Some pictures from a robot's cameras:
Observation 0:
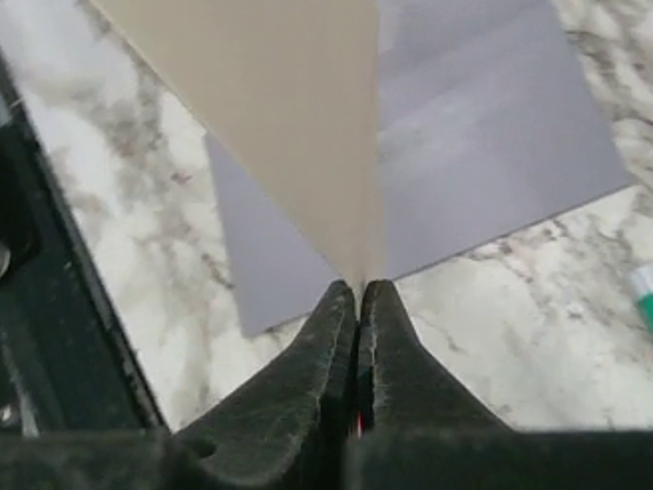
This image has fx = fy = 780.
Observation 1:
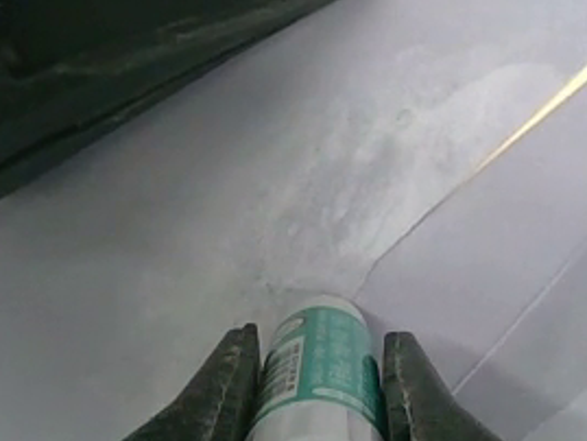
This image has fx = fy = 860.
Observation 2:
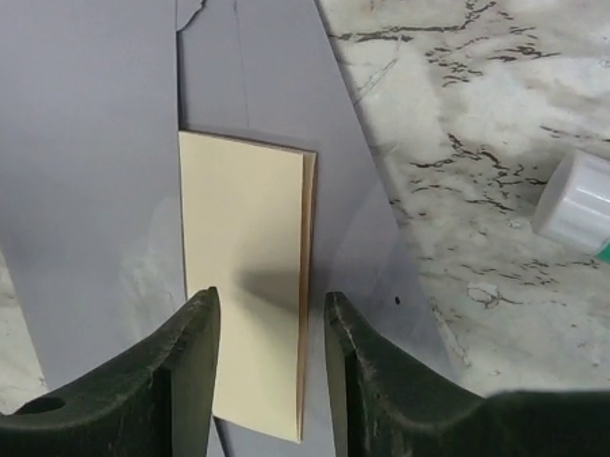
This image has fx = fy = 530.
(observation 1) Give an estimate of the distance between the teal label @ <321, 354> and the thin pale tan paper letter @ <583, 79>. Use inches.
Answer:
3.0 inches
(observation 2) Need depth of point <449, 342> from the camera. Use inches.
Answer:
6.0 inches
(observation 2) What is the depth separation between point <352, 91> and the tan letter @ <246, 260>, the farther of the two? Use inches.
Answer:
1.1 inches
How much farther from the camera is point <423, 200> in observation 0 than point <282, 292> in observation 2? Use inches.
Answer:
9.9 inches
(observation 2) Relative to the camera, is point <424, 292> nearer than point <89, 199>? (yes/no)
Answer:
yes
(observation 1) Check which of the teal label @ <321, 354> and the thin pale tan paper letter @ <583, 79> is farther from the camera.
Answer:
the thin pale tan paper letter
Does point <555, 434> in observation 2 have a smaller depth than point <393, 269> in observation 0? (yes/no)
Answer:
yes
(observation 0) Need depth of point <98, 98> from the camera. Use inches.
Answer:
21.3 inches
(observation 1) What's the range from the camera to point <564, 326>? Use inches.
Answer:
6.3 inches
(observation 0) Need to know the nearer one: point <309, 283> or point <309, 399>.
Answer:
point <309, 399>
